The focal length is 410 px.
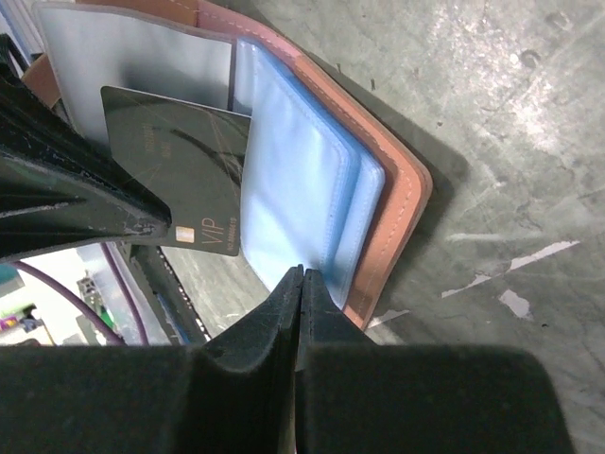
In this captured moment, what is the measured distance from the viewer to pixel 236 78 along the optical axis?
5.57 inches

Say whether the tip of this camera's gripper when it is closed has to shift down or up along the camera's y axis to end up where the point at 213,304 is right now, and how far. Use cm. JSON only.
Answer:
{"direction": "down", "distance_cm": 3.4}

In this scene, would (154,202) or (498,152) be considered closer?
(498,152)

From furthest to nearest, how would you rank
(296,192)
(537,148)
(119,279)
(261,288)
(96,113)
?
1. (119,279)
2. (261,288)
3. (96,113)
4. (296,192)
5. (537,148)

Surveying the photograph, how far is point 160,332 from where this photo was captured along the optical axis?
44.6 cm

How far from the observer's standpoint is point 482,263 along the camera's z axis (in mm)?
101

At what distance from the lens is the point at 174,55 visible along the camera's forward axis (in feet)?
0.461

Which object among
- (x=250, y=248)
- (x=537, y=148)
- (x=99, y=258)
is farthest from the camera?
(x=99, y=258)

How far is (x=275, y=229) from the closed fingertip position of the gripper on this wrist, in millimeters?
22

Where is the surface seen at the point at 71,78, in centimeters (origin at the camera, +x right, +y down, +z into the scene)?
(-8.4, -5.4, 15.1)

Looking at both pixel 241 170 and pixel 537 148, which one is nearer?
pixel 537 148

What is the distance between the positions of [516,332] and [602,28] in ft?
0.228

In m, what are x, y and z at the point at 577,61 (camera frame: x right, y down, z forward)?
(0.048, -0.029, 0.069)

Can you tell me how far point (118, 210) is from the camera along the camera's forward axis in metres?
0.174

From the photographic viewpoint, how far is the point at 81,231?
17.9cm

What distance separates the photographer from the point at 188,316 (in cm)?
34.3

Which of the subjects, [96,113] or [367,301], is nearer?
[367,301]

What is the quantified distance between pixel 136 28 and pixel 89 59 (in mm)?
23

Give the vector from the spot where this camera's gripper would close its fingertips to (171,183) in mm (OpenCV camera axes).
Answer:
(-56, -36, 27)

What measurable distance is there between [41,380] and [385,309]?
0.117m

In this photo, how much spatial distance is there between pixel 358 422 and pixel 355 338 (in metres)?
0.055

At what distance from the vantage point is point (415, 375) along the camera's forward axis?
3.1 cm

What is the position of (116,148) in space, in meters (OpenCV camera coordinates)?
(-0.074, -0.032, 0.166)

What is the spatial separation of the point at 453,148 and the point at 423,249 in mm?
31

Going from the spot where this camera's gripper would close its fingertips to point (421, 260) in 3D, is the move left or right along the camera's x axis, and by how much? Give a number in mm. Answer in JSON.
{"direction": "right", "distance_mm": 33}

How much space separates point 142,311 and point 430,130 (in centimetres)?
45.2

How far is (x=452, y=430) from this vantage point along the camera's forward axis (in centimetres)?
2.9
